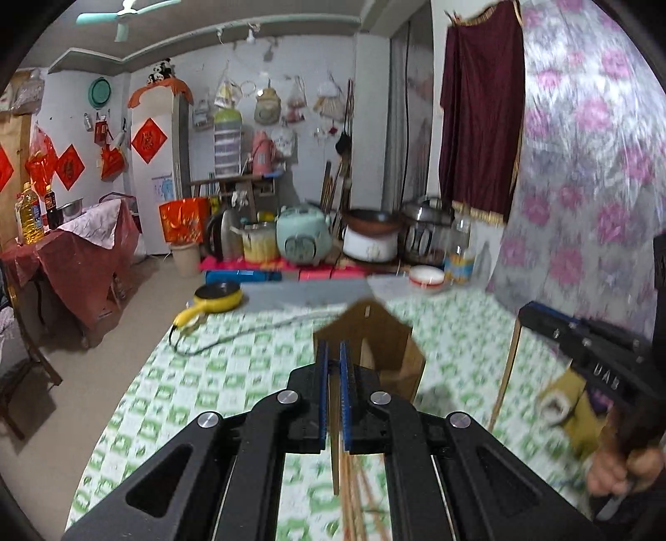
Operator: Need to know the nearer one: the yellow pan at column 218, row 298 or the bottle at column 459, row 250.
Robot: Depth-wise, of the yellow pan at column 218, row 298 and the bottle at column 459, row 250, the nearer is the yellow pan.
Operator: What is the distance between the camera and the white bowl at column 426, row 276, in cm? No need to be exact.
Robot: The white bowl at column 426, row 276 sits 81cm from the camera.
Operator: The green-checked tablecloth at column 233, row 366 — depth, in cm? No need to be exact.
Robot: Seen from the camera, the green-checked tablecloth at column 233, row 366 lies at a depth of 47cm.
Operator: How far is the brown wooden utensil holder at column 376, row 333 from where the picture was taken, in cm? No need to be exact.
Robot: The brown wooden utensil holder at column 376, row 333 is at a depth of 35cm.
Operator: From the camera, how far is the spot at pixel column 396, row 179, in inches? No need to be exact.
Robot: The range from the camera to the spot at pixel column 396, row 179 is 87in.
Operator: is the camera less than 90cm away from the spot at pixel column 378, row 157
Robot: No.
